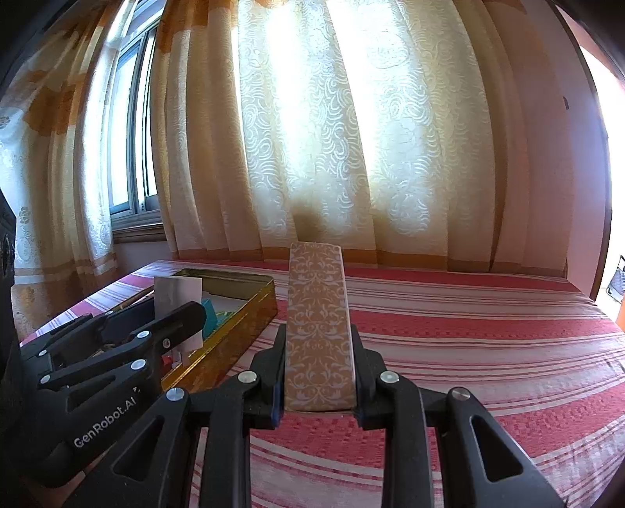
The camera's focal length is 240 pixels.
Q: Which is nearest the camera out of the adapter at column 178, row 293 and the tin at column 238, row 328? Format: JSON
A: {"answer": "adapter"}
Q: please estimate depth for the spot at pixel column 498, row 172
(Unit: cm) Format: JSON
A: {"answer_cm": 33.4}
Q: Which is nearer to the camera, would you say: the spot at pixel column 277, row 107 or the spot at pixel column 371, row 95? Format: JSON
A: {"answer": "spot at pixel column 371, row 95"}
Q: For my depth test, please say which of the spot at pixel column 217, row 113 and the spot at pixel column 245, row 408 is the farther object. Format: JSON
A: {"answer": "spot at pixel column 217, row 113"}
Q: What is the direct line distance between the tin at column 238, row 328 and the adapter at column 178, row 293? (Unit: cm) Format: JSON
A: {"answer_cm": 12.5}
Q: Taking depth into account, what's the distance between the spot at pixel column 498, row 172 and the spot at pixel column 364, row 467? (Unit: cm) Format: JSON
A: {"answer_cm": 50.0}
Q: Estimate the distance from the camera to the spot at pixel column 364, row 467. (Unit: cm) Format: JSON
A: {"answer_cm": 12.4}
